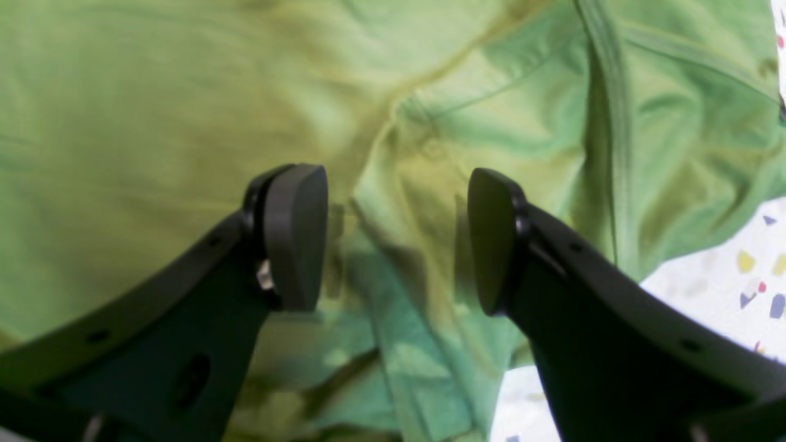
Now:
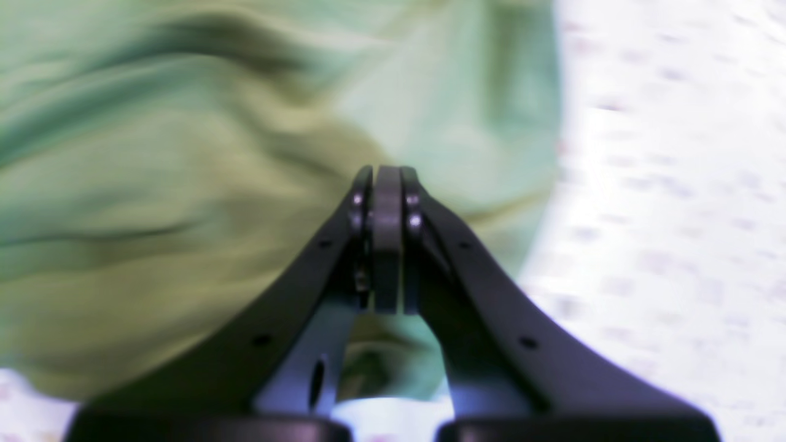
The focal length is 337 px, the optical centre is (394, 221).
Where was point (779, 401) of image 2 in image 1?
out of view
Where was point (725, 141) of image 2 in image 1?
out of view
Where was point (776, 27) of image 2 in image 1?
out of view
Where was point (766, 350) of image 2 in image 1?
out of view
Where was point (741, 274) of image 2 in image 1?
out of view
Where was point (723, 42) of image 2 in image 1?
out of view
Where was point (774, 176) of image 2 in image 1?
out of view
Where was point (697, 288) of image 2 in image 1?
out of view
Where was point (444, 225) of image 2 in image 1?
on the gripper
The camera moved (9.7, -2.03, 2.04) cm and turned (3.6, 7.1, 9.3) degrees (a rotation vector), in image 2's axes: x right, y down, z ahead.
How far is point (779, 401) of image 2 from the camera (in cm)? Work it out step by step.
In image 1: out of view, so can't triangulate
Depth ~ 19.8 cm
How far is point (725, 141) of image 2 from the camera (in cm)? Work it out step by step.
In image 1: out of view, so can't triangulate
Depth ~ 19.2 cm
